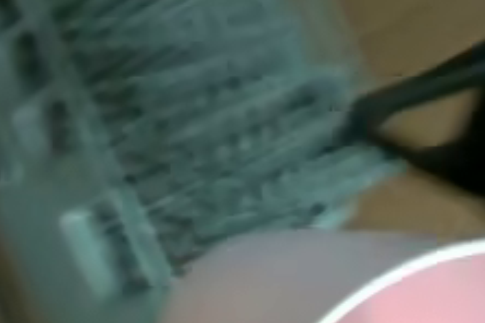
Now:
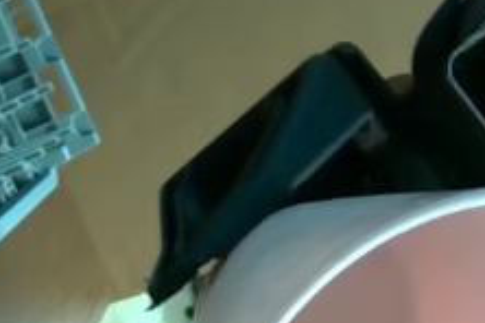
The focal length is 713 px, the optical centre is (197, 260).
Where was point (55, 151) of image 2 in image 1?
[338, 183]
